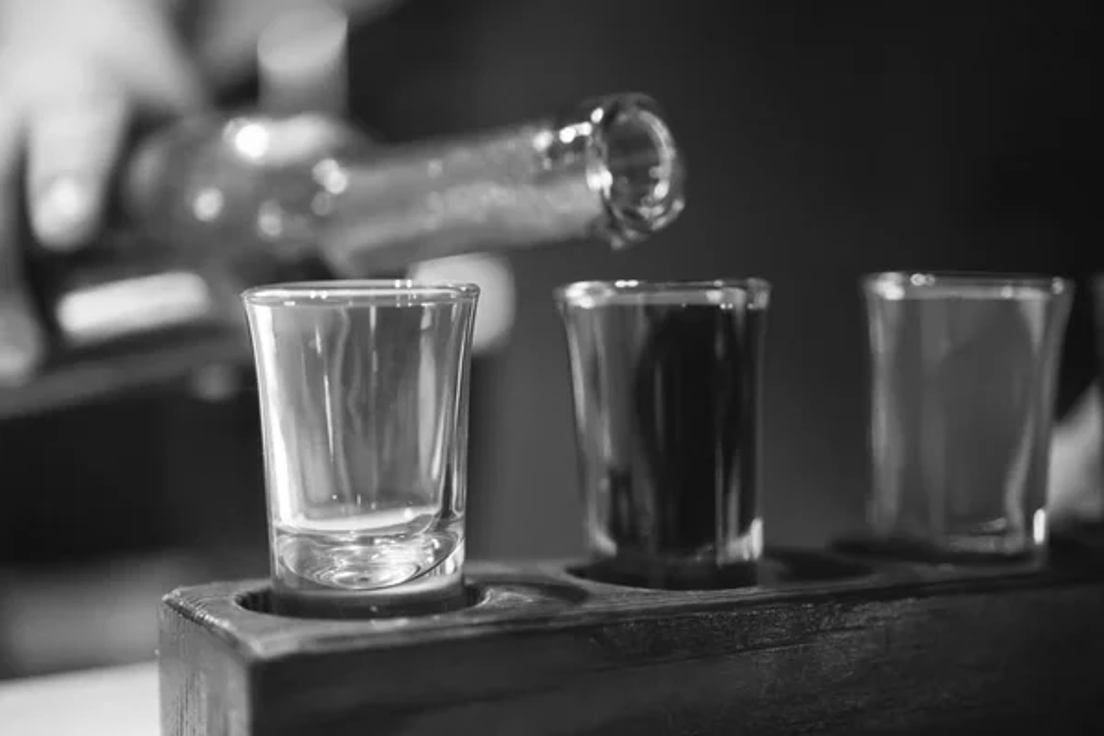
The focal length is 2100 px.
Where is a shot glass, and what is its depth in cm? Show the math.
Pixel: (365, 444)
Opposite edges: (357, 282), (368, 613)
Size in the image = √((368 − 357)² + (613 − 282)²) = 331 px
True size ≈ 6.2 cm
Distance from the camera = focal length × true size ÷ size in the image = 2100 × 6.2 ÷ 331 = 39.3 cm
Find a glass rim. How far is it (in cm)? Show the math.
Pixel: (359, 293)
Opposite edges: (241, 295), (477, 291)
Size in the image = √((477 − 241)² + (295 − 291)²) = 236 px
True size ≈ 4.4 cm
Distance from the camera = focal length × true size ÷ size in the image = 2100 × 4.4 ÷ 236 = 39.2 cm
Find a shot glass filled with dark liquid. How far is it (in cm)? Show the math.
Pixel: (670, 427)
Opposite edges: (659, 284), (681, 586)
Size in the image = √((681 − 659)² + (586 − 284)²) = 303 px
True size ≈ 6.3 cm
Distance from the camera = focal length × true size ÷ size in the image = 2100 × 6.3 ÷ 303 = 43.7 cm
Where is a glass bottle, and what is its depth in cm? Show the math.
Pixel: (407, 188)
Opposite edges: (126, 199), (683, 177)
Size in the image = √((683 − 126)² + (199 − 177)²) = 557 px
True size ≈ 14.0 cm
Distance from the camera = focal length × true size ÷ size in the image = 2100 × 14.0 ÷ 557 = 52.8 cm
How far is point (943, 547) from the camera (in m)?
0.470
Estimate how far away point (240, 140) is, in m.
0.611
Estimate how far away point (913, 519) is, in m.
0.475
